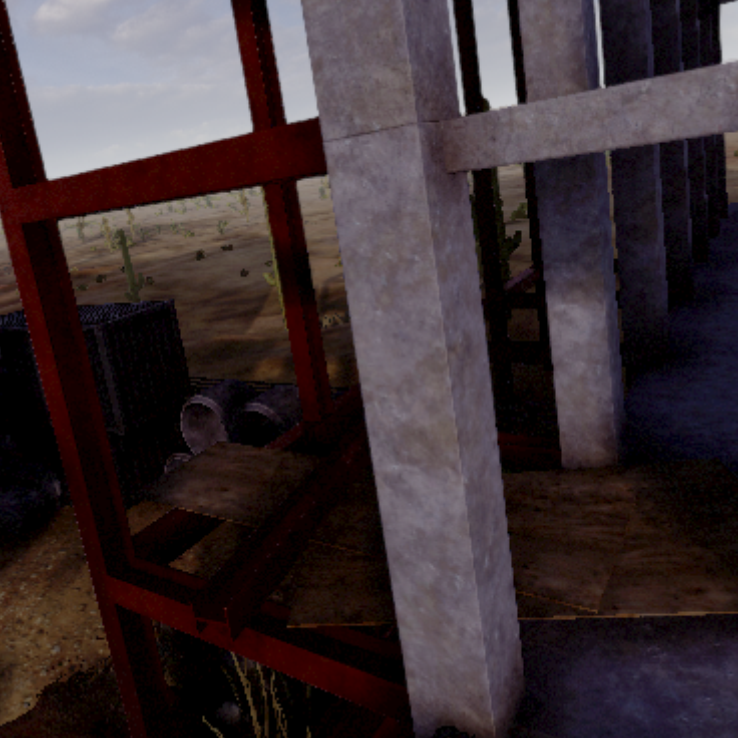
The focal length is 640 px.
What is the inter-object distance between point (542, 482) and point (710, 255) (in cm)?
1379

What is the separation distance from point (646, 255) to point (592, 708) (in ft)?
24.9

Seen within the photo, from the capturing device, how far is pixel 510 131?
3395 mm

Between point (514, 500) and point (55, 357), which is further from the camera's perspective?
point (514, 500)

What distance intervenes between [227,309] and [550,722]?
52162 millimetres

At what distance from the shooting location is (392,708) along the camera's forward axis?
507 cm

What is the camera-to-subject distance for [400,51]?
3.22 meters

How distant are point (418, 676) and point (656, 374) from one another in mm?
7428

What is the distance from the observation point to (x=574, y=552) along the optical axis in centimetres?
612

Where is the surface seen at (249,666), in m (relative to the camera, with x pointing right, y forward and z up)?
(-1.97, 10.72, -4.72)

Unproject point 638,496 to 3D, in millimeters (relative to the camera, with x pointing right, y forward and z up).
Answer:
(2651, 6911, -1222)

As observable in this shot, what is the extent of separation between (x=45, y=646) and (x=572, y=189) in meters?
11.6

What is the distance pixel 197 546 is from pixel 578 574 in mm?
9917

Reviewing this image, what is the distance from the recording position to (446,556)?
13.7 ft

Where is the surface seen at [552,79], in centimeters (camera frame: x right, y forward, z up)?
(188, 658, 302)

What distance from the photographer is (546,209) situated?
708 cm

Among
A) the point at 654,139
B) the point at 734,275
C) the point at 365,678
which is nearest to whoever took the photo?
the point at 654,139

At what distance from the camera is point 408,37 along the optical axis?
10.5 ft

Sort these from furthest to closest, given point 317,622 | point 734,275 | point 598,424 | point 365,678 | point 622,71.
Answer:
point 734,275 > point 622,71 > point 598,424 > point 317,622 > point 365,678

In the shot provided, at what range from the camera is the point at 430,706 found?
469 centimetres

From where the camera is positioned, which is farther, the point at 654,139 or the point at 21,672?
the point at 21,672

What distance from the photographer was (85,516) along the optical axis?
258 inches

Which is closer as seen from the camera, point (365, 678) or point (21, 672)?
point (365, 678)
